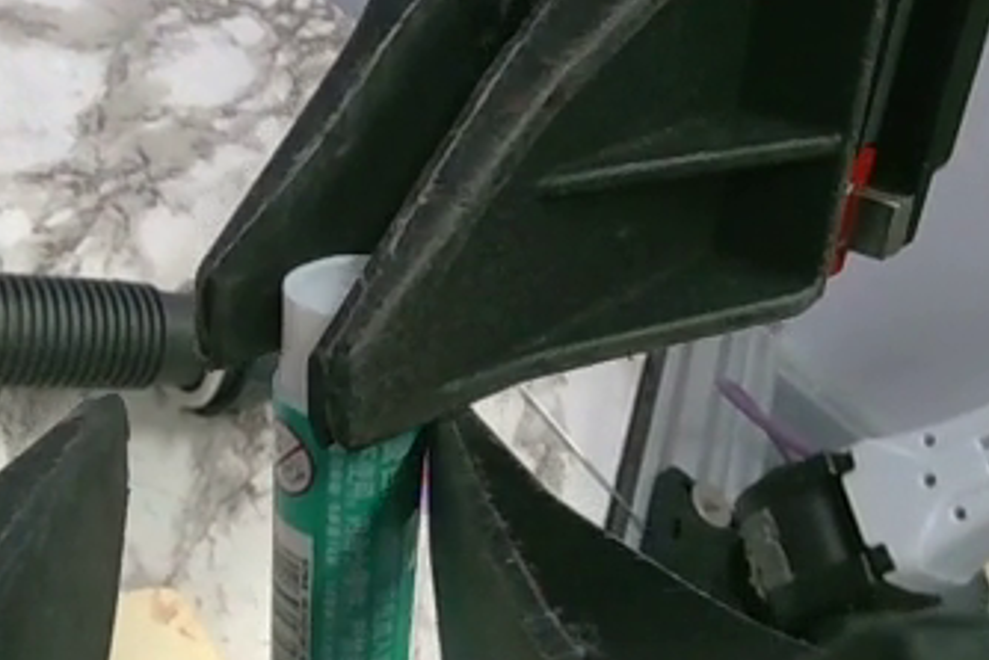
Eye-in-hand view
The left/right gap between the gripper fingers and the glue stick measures 0.3 inches right.
